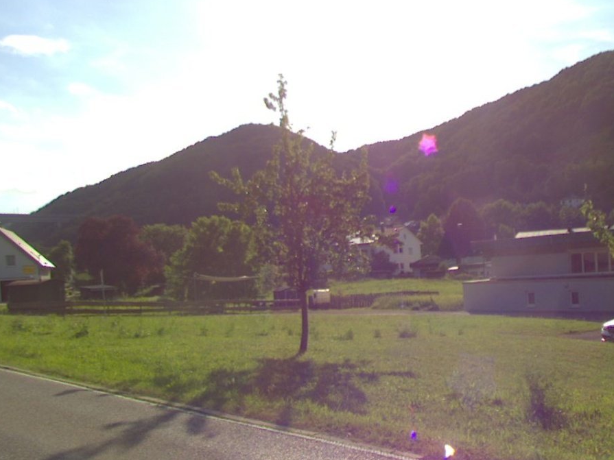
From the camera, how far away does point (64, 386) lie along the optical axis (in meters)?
10.2

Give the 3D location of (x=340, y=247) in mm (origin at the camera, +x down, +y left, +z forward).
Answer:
(429, -898, 17717)

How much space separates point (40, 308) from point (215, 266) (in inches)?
1053

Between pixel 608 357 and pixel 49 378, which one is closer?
pixel 49 378

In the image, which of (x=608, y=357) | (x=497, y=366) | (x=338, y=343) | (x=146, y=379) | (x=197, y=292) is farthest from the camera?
(x=197, y=292)

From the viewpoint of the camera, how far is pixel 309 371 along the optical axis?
42.0 ft

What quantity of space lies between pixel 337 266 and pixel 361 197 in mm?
1873

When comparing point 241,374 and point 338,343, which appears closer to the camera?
point 241,374

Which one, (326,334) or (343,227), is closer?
(343,227)

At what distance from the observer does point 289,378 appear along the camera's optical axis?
39.4 feet

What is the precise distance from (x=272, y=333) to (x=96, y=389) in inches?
669

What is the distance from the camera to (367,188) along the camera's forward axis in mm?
16969

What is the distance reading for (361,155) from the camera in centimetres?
1856

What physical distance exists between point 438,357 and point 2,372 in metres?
9.19

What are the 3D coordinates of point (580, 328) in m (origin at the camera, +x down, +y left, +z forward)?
(4.29, -12.37, 29.63)

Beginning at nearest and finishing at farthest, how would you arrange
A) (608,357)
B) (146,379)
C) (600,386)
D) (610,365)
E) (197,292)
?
1. (146,379)
2. (600,386)
3. (610,365)
4. (608,357)
5. (197,292)

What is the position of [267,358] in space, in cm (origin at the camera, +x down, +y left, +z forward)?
(283, 87, 1551)

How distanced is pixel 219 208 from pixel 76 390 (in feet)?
29.4

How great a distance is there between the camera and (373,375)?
12609 mm

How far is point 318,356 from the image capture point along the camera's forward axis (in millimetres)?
16515

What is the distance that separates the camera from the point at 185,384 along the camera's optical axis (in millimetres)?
11199

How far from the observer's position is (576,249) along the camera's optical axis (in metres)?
41.4

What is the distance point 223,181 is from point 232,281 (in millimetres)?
53342
